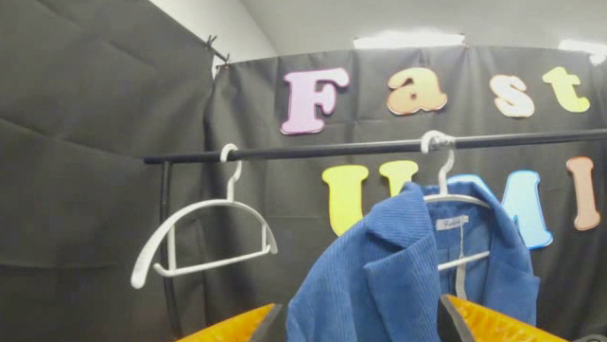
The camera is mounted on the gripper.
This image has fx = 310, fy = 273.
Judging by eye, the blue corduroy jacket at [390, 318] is 0.27 m from the camera.
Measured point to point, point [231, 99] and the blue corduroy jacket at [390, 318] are 1.27 m apart.
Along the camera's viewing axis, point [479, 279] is 0.36 m out.
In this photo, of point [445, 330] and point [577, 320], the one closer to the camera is point [445, 330].
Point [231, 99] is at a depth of 1.33 m.
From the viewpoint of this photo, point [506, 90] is 0.91 m away.
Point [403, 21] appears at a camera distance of 2.31 m.
